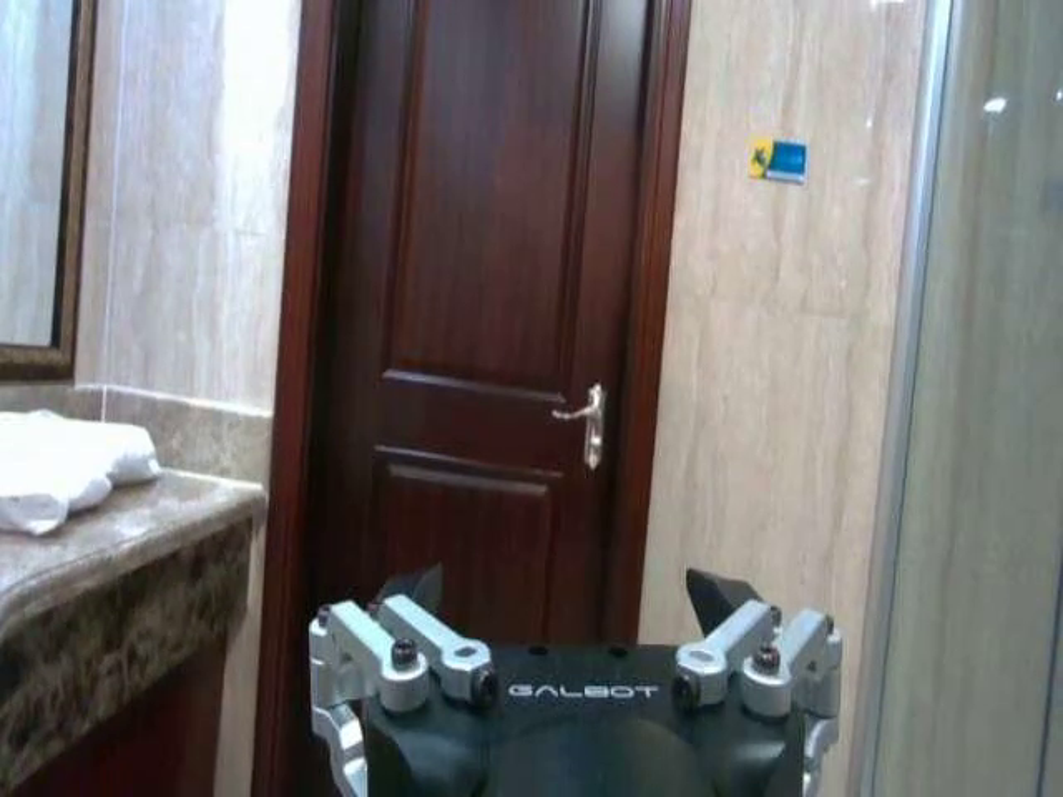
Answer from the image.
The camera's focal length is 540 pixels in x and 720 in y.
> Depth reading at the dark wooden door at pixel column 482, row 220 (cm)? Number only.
127.6
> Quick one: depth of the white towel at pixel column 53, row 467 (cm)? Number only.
81.1
